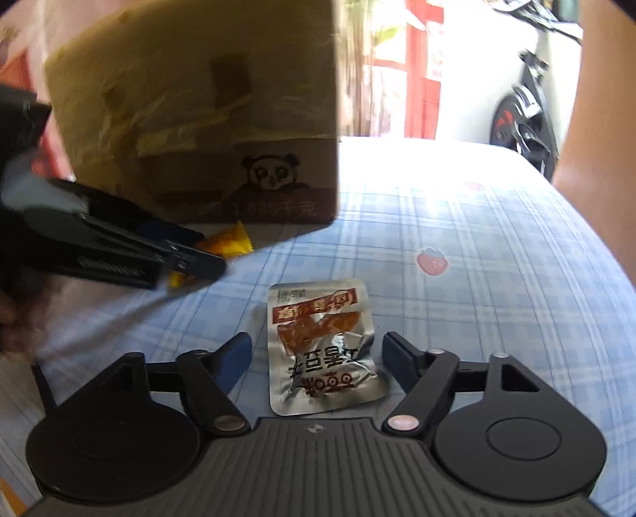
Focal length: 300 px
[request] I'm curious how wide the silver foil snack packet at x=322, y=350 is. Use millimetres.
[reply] 52
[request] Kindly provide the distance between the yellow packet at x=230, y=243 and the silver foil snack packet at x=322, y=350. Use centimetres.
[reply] 13.1
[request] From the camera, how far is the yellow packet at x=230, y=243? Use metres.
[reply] 0.229
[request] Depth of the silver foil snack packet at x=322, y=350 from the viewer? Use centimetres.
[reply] 13.5
